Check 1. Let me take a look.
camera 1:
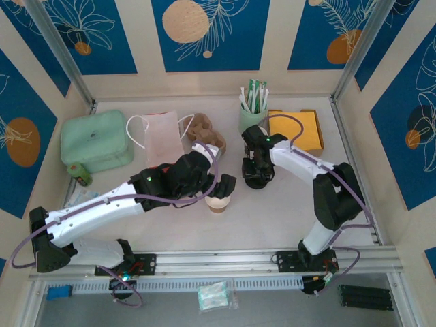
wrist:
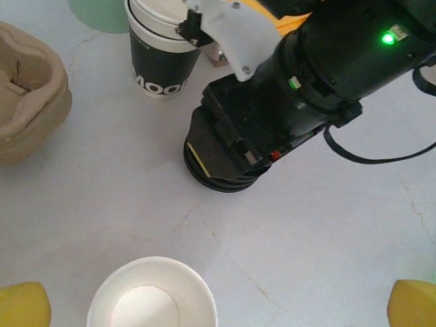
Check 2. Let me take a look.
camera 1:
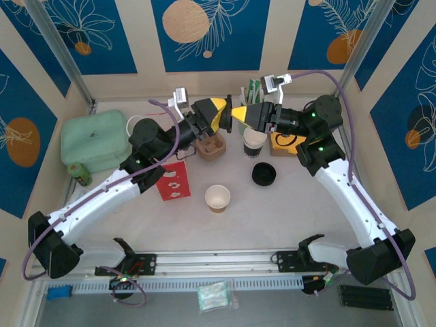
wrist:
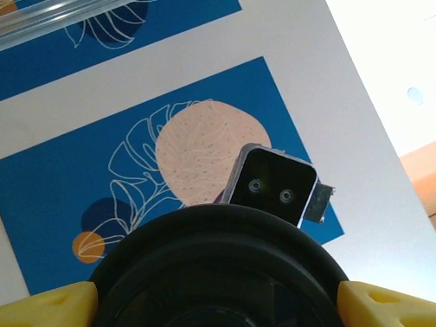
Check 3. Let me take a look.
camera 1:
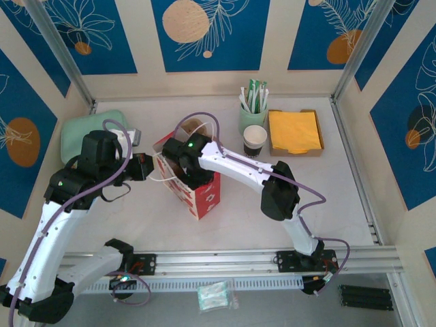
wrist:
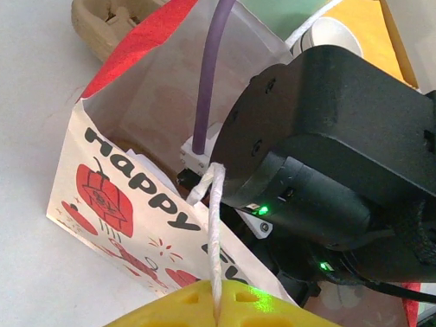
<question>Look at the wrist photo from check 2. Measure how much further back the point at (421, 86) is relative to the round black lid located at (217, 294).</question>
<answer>It's 1.209 metres farther away.</answer>
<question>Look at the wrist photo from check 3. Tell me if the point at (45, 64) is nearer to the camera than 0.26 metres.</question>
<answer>No</answer>
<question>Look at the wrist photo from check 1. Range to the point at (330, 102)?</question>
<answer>Estimated at 0.196 metres.</answer>
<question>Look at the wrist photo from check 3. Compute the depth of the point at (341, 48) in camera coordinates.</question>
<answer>0.110 metres or so.</answer>
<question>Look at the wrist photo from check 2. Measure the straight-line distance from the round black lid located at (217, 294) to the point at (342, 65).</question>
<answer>About 0.772 metres.</answer>
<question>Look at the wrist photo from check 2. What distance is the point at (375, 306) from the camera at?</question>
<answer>It's roughly 0.074 metres from the lens.</answer>
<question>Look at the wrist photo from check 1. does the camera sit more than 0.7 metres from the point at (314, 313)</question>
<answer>No</answer>
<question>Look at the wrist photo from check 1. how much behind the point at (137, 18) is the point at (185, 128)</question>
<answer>Just about 0.097 metres.</answer>
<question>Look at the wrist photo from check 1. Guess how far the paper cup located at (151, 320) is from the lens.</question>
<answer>It's about 0.303 metres away.</answer>
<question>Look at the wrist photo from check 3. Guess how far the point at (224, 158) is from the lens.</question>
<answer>That's 0.145 metres.</answer>
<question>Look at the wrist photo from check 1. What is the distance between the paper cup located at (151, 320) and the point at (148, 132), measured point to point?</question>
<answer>It comes to 0.195 metres.</answer>
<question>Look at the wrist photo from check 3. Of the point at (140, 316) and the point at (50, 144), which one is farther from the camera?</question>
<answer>The point at (50, 144), I'd say.</answer>
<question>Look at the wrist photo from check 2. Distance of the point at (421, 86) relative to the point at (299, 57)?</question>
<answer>~0.798 metres</answer>
